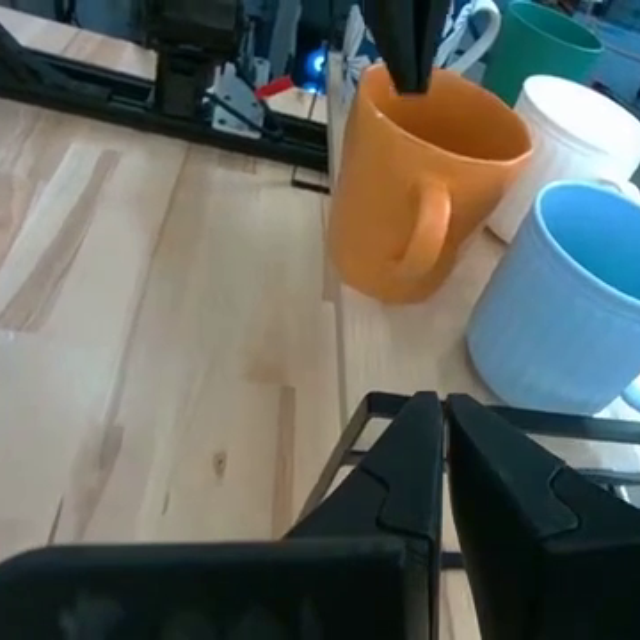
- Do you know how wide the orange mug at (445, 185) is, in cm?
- Approximately 7 cm.
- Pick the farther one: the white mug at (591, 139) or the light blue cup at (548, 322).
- The white mug is the more distant one.
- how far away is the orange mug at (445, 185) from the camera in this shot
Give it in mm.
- 249 mm or so.
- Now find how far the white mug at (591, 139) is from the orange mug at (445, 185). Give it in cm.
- Roughly 12 cm in a straight line.
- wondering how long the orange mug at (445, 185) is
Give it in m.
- Estimated 0.12 m.
